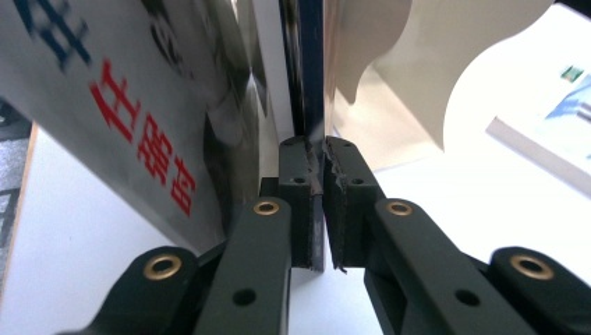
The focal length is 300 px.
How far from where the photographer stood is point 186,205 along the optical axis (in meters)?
0.109

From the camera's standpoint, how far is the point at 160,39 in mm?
99

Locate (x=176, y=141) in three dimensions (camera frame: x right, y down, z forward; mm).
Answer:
(-41, -9, 106)

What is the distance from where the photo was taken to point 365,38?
234 millimetres

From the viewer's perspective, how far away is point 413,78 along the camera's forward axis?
0.289m

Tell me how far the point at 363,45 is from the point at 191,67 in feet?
0.531

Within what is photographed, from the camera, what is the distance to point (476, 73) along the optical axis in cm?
36.6

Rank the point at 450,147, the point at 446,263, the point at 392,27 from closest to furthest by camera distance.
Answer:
1. the point at 446,263
2. the point at 392,27
3. the point at 450,147

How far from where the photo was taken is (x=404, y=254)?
5.9cm

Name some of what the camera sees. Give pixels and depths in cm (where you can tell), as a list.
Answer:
- brown magazine (312, 84)
- red-lettered magazine (131, 119): 8.2 cm

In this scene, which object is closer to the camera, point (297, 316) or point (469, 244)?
point (297, 316)

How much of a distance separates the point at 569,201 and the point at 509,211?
0.060m

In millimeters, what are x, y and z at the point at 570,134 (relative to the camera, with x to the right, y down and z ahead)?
(259, -30, 280)

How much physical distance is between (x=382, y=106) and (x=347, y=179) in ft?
0.789

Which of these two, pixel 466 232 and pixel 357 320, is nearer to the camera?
pixel 357 320

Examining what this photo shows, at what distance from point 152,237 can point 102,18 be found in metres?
0.160

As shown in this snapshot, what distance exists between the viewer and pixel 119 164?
0.253 feet

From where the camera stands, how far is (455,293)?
1.97 inches
